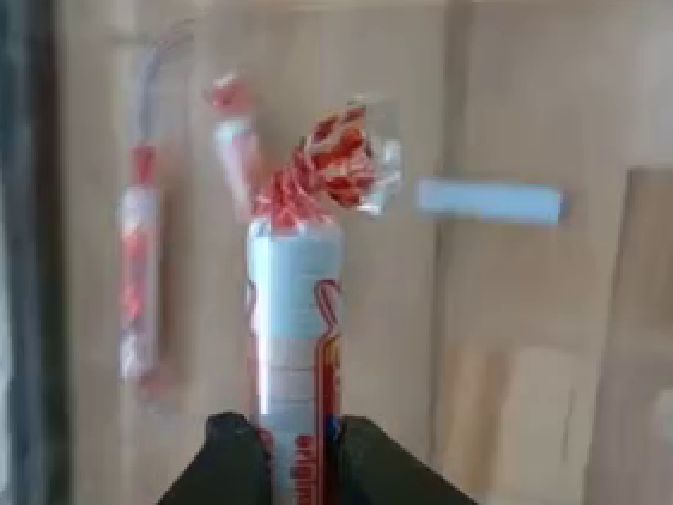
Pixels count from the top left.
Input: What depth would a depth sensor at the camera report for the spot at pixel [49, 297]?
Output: Approximately 0.278 m.
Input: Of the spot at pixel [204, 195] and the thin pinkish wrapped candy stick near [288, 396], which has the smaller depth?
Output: The thin pinkish wrapped candy stick near [288, 396] is in front.
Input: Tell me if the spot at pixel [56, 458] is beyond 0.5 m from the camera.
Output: no
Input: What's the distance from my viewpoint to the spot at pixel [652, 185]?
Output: That's 0.220 m.
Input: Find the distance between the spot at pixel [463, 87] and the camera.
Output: It's about 0.230 m away.
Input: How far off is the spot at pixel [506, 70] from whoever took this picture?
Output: Its depth is about 0.226 m.
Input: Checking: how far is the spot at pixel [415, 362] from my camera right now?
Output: The camera is 0.245 m from the spot at pixel [415, 362].
